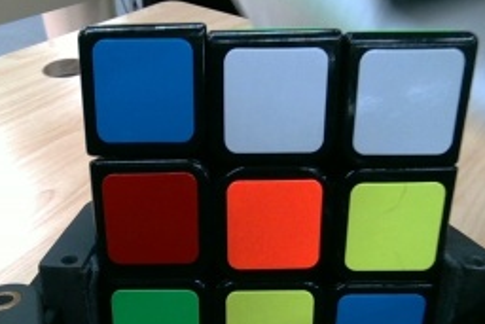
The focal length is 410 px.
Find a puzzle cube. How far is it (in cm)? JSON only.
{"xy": [275, 196], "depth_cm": 7.1}
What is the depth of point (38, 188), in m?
0.287
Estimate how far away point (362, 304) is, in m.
0.077
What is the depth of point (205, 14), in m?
0.558
